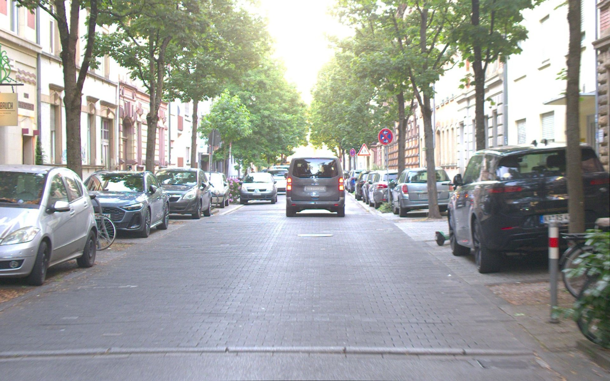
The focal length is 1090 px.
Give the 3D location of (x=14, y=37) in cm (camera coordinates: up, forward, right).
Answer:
(386, 2844, -755)

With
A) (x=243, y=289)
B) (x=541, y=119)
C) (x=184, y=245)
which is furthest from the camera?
(x=541, y=119)

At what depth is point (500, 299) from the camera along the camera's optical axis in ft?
43.1

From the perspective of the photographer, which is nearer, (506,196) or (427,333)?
(427,333)

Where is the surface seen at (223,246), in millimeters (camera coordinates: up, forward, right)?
(-1185, 21697, -1583)

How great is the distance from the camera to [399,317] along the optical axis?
11.7 meters

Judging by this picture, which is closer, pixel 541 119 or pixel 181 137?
pixel 541 119

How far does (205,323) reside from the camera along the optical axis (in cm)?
1119

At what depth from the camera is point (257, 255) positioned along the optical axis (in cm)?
1927

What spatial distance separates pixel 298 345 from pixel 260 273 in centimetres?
624

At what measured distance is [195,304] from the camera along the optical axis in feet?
41.8

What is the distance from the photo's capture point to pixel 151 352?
374 inches

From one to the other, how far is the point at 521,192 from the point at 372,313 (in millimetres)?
3677

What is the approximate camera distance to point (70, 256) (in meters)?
15.6

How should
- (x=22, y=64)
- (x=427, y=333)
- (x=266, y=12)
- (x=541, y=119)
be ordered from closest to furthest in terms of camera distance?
(x=427, y=333) < (x=22, y=64) < (x=541, y=119) < (x=266, y=12)

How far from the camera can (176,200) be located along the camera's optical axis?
26741 mm

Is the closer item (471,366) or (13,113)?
(471,366)

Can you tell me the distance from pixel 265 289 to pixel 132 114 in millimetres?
31851

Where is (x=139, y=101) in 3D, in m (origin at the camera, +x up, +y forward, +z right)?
(3.65, 46.69, -7.02)

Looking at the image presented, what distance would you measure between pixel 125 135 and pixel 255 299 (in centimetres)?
3239

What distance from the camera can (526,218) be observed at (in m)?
14.6

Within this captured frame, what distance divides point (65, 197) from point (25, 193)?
646 millimetres

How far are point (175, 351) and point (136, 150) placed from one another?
39264mm
